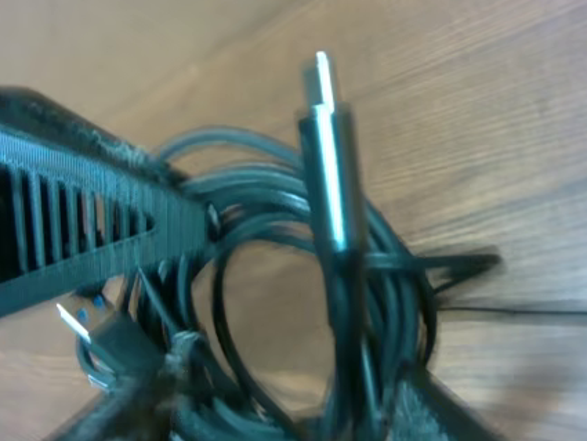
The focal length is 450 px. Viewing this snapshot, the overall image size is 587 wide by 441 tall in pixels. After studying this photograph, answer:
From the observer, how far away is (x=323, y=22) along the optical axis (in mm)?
423

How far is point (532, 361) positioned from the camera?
20.4 cm

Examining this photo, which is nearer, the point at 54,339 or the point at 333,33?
the point at 333,33

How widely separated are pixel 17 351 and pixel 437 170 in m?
0.582

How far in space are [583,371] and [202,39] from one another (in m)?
0.507

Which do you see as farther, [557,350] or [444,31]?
[444,31]

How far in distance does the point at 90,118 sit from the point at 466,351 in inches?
27.17

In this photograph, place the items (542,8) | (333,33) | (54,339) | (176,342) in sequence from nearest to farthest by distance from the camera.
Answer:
1. (176,342)
2. (542,8)
3. (333,33)
4. (54,339)

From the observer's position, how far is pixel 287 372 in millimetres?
289

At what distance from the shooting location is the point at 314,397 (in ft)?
0.884

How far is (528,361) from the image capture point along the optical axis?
0.671ft

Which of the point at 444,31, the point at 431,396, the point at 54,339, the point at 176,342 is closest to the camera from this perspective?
the point at 431,396

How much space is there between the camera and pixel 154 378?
0.080 meters

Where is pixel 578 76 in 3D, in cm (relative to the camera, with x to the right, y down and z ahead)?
(15.4, -7.8, 24.2)

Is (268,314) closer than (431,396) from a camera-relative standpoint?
No

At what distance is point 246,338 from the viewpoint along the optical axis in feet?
1.065

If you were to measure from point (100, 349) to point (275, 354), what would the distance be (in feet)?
0.614

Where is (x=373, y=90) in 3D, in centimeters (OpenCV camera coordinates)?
(6.1, -9.9, 34.1)

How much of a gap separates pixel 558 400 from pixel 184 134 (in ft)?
1.449

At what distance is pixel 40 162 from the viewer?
11.7 centimetres

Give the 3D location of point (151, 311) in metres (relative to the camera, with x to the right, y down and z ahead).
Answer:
(-0.044, 0.028, 0.140)

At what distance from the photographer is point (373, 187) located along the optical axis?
30.4 cm

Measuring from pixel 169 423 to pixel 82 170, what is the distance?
0.241 ft
